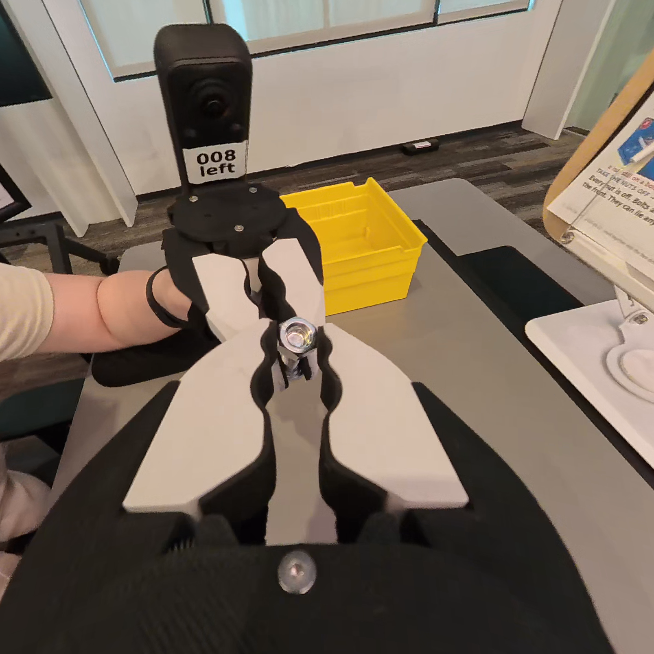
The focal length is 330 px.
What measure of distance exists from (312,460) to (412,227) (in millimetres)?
324

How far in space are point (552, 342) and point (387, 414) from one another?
43.5cm

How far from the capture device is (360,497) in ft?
0.222

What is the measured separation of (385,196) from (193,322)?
0.407 meters

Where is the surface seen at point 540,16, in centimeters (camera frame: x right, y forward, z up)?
(150.9, 259.4, 222.2)

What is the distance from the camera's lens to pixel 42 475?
495 millimetres

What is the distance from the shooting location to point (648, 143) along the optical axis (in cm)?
31.2

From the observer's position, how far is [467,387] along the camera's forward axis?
396 mm

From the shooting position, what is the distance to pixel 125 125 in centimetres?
226.0

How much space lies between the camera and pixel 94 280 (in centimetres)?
40.7

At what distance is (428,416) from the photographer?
0.085m

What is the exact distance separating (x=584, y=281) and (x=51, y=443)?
952mm

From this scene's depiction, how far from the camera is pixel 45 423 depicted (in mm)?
497

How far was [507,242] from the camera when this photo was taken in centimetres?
59.4

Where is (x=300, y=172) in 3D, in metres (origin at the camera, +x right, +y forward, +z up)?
(-0.233, 2.771, 1.274)

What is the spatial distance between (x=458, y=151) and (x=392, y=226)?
2817 millimetres

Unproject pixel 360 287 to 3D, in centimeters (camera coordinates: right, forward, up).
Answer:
(4.4, 46.4, 5.4)
